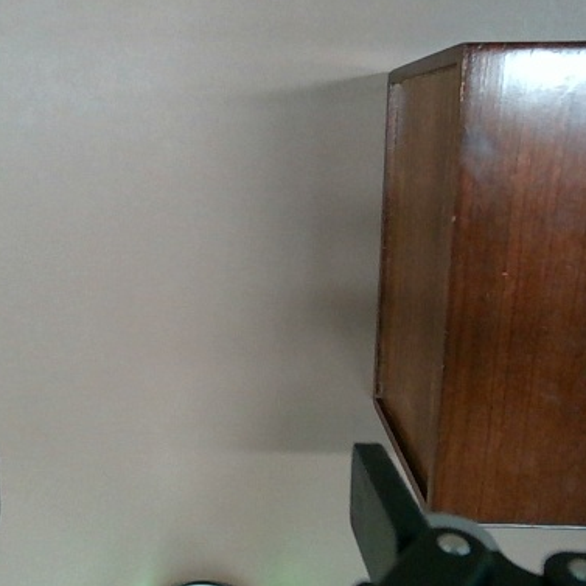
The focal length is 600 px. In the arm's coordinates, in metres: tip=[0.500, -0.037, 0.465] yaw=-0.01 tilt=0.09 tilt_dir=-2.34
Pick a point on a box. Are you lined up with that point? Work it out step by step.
Box: at (549, 272)
Where the gripper would land: (230, 238)
Gap right in the image: about 0.222 m
Gap up in the image: about 0.004 m
Image right, in the arm's axes = (cos(yaw), sin(yaw)) = (cos(-0.01), sin(-0.01)) = (1.000, -0.010)
Image up, in the arm's axes = (-sin(yaw), cos(yaw)) = (0.010, 1.000)
Move = gap right * image right + gap up * image up = 0.222 * (1.000, -0.010) + 0.004 * (0.010, 1.000) = (0.222, 0.002) m
Goal = tip + move = (0.500, -0.037) + (0.222, 0.002) = (0.722, -0.035) m
Length of the move = sqrt(0.222^2 + 0.002^2) = 0.222 m
Lined up (within 0.02 m)? 0.222 >= 0.02, so no
